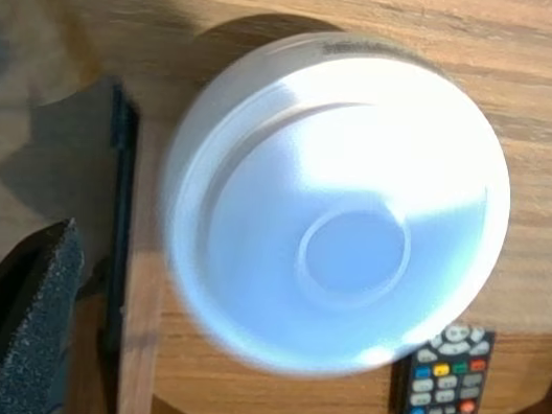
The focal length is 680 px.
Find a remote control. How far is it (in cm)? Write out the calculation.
Location: (441, 370)
Endpoints: (395, 367), (483, 386)
Size in the image = √((483 − 395)² + (386 − 367)²) = 90 px
Physical size ≈ 5.2 cm
Depth = focal length × physical size / size in the image = 680 × 5.2 / 90 = 39.3 cm
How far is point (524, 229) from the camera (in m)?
0.261
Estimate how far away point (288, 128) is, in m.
0.150
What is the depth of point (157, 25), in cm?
19.4
